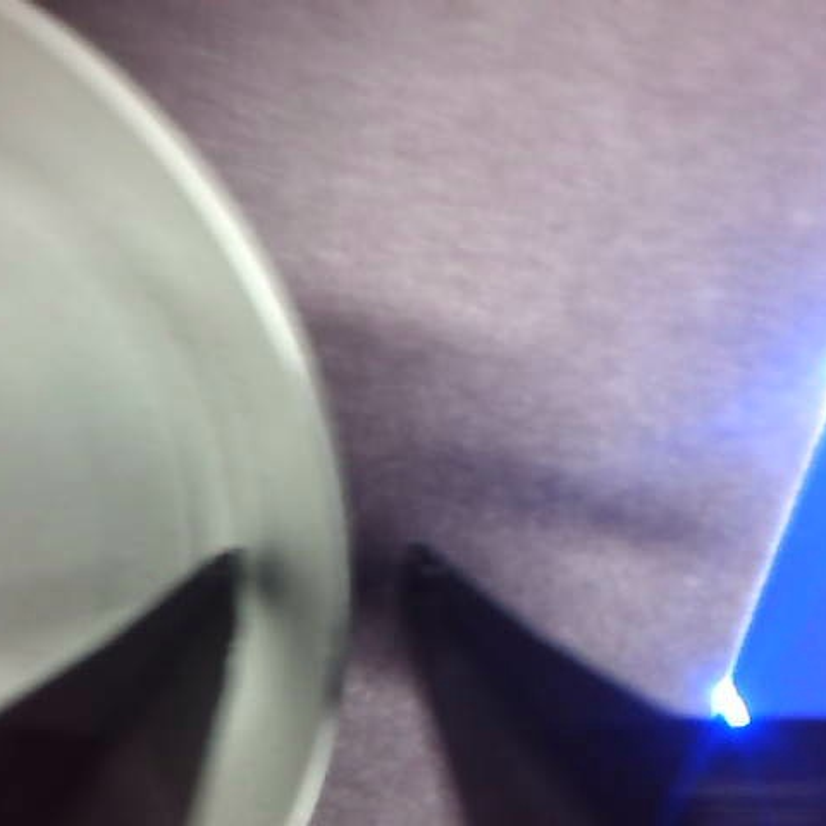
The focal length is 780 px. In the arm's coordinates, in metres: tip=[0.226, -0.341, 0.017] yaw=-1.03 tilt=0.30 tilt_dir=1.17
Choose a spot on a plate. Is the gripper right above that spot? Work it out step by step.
Plate: pixel (42, 396)
Where the gripper would land: (323, 572)
Gap right in the image ≈ -0.049 m
Gap up in the image ≈ 0.029 m
Image right, in the arm's axes = (cos(yaw), sin(yaw)) = (cos(-1.03), sin(-1.03)) = (0.515, -0.857)
Image up, in the arm's axes = (-sin(yaw), cos(yaw)) = (0.857, 0.515)
Move = gap right × image right + gap up × image up = -0.049 × (0.515, -0.857) + 0.029 × (0.857, 0.515) = (0.000, 0.057) m
Target = tip + move = (0.226, -0.341) + (0.000, 0.057) = (0.226, -0.284) m
Distance to move = √(0.000² + 0.057²) = 0.057 m
Lined up (within 0.02 m)? 0.057 ≥ 0.02, so no
